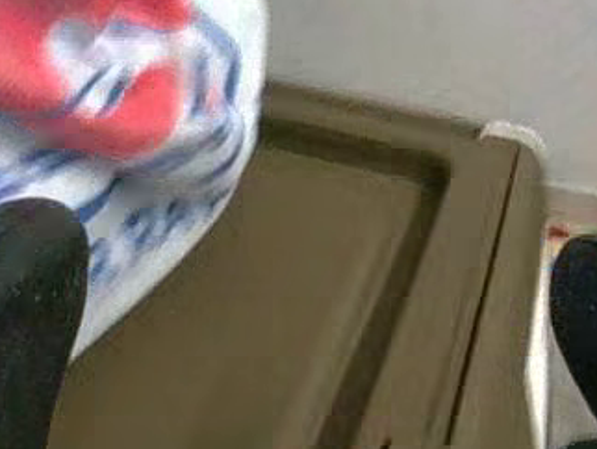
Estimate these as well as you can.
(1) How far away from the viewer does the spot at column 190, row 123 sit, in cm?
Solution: 20.5 cm
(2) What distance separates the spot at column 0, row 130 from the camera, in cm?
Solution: 17.4 cm
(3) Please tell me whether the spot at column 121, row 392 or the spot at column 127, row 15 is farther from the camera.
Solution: the spot at column 121, row 392
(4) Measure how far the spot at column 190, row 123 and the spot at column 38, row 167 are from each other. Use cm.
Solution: 4.3 cm
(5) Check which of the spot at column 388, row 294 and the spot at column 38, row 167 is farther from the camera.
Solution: the spot at column 388, row 294
